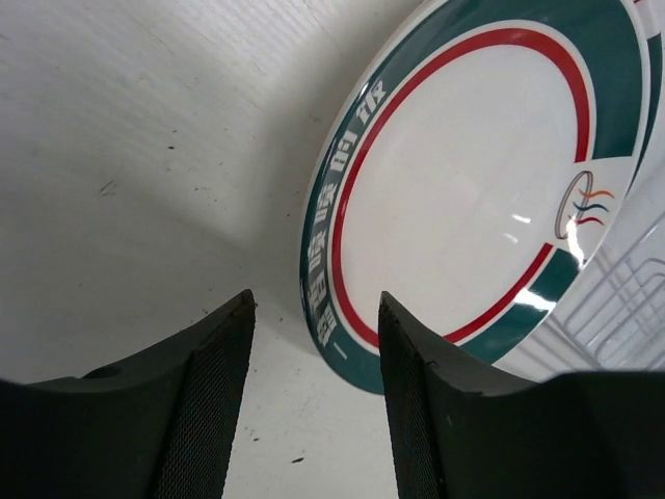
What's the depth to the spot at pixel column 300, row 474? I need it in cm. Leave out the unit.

27.5

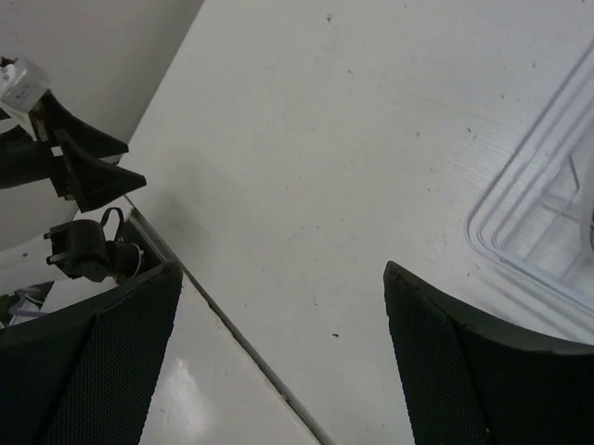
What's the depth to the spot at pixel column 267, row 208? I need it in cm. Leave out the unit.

52.7

